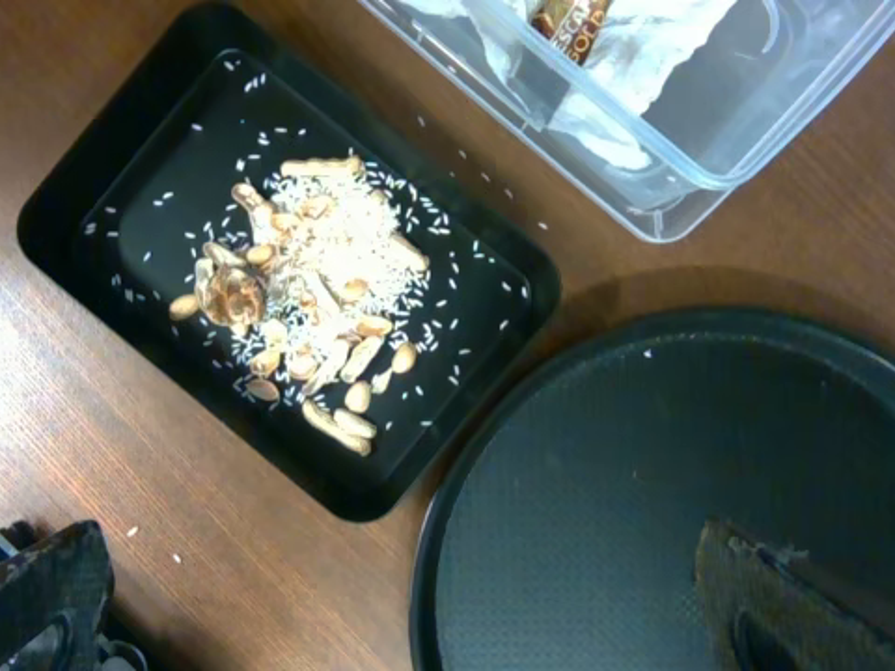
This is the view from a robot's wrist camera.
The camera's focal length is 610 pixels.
- the round black tray at (724, 412) left or right of hand: right
- the shallow black tray at (217, 86) target offset from the gripper tips (millimetres): 121 left; 47 up; 339 forward
- forward gripper travel left to the round black tray at (724, 412) (millimetres): 242
